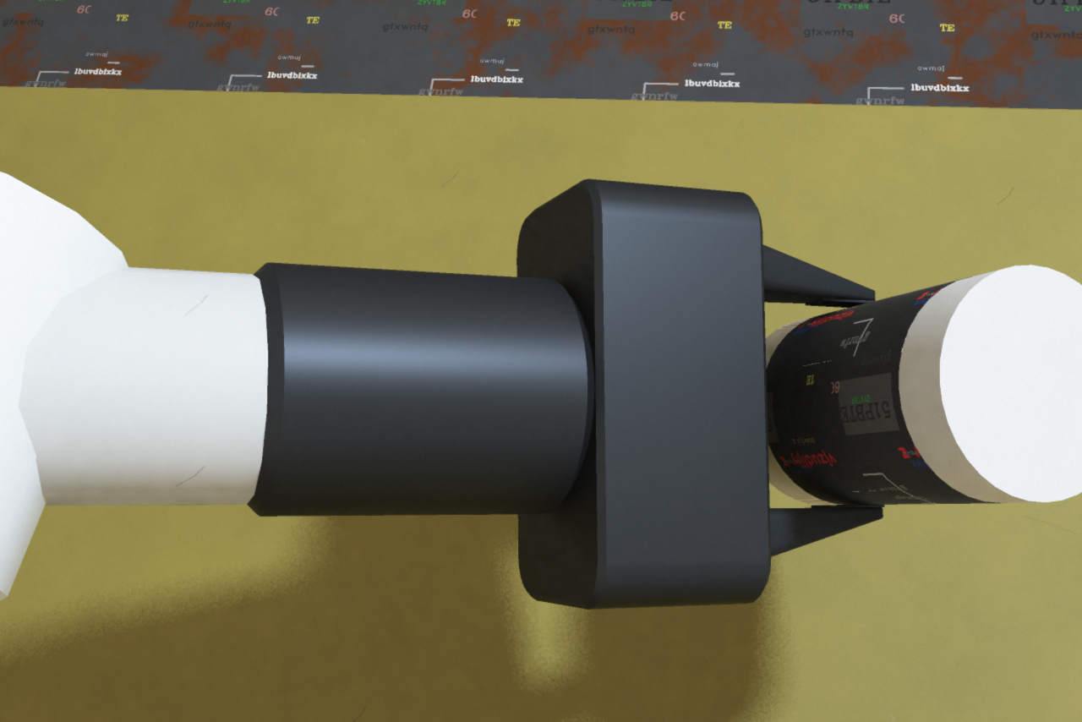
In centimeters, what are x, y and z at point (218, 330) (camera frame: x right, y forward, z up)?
(-6.8, 28.1, 0.7)

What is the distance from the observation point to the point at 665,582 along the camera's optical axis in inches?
12.12

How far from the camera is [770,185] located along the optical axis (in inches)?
20.31

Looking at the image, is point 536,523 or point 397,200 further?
point 397,200

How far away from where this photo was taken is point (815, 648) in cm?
43.7

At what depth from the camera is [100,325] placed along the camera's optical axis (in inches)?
10.72

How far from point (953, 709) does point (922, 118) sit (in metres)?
0.23

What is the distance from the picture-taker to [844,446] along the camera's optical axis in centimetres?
33.4

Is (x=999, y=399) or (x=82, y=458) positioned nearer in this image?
(x=82, y=458)

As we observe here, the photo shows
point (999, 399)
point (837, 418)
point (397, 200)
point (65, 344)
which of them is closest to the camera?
point (65, 344)

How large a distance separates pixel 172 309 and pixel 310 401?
0.113 feet

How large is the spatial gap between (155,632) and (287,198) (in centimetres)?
18.1

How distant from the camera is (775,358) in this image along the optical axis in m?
0.37

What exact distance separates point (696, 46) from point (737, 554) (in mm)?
1247

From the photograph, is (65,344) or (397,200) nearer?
(65,344)

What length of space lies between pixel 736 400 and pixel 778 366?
0.159ft

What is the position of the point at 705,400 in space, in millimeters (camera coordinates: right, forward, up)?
(39, 315, -9)

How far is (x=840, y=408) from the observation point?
331mm

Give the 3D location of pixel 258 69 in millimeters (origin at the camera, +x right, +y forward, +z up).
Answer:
(-330, 1553, 340)

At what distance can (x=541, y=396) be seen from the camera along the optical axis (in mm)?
300

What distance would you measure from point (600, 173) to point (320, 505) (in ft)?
0.87

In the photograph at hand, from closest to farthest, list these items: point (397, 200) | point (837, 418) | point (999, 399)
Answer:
point (999, 399) < point (837, 418) < point (397, 200)

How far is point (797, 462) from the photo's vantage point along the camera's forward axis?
1.174 feet
